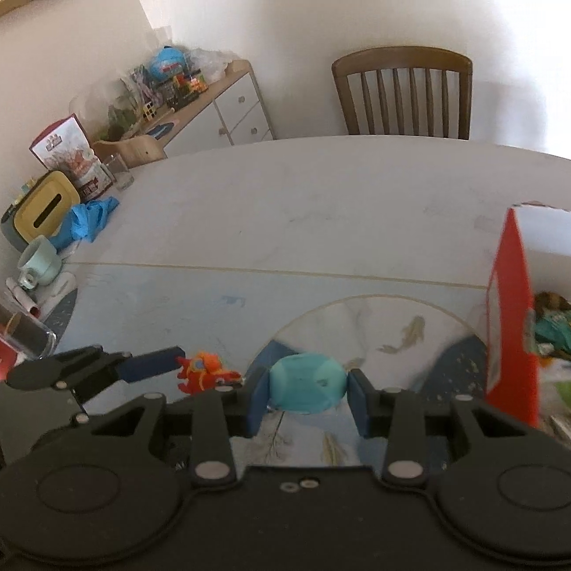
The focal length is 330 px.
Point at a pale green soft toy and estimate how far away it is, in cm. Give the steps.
Position in the image: (308, 383)
Edge pixels: (308, 353), (308, 413)
Apparent size = 413 - 353 = 60 px
Real size: about 2.5 cm
Distance = focal length * real size / apparent size = 330 * 2.5 / 60 = 13.8 cm
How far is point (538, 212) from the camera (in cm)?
19.5
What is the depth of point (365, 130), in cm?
104.0
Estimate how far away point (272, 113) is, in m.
1.137
